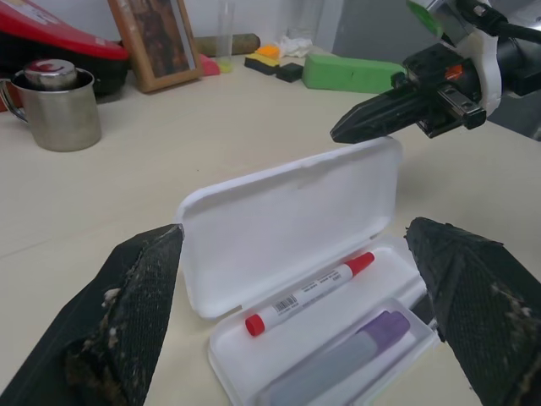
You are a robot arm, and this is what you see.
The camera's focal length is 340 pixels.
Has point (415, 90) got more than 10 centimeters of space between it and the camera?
yes

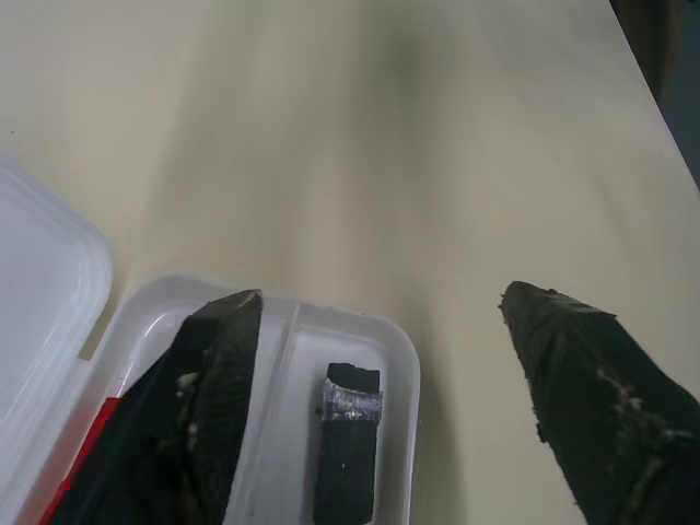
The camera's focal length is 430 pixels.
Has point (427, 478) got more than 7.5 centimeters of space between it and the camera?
yes

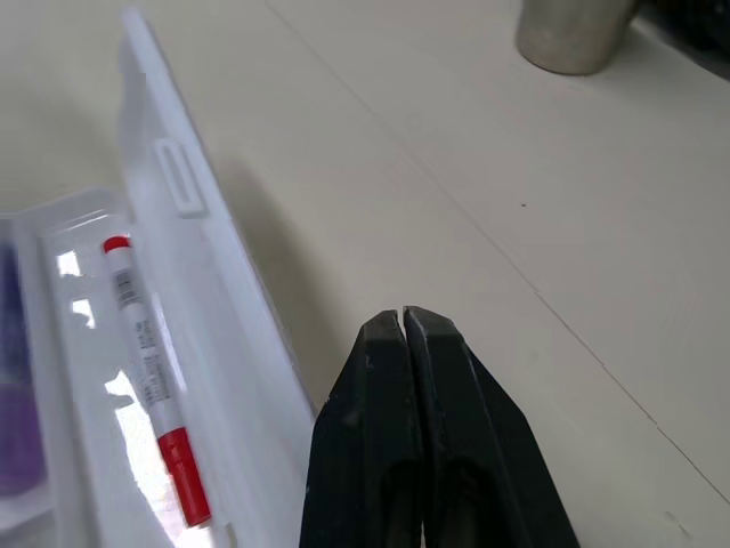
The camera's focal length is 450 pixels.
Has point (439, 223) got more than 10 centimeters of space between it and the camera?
yes

